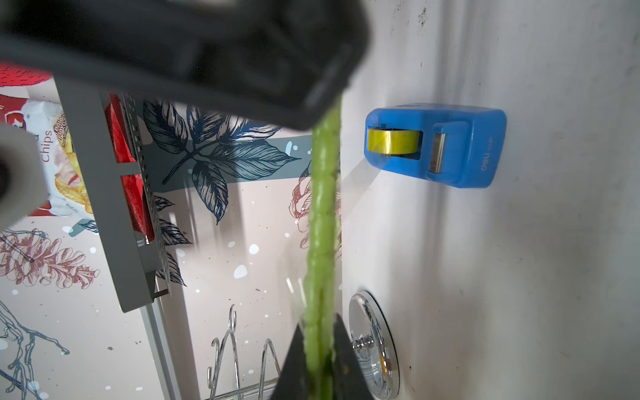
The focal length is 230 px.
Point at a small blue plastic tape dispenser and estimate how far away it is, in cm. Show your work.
Position in the image: (421, 125)
Edges: (430, 180), (437, 104)
Size in the image = √((437 - 430)² + (180 - 104)²) = 76 px
Actual size ≈ 5.7 cm
Depth = focal length × actual size / size in the image = 230 × 5.7 / 76 = 17.2 cm
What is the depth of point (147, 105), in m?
0.42
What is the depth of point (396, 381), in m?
0.32
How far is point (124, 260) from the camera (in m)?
0.31
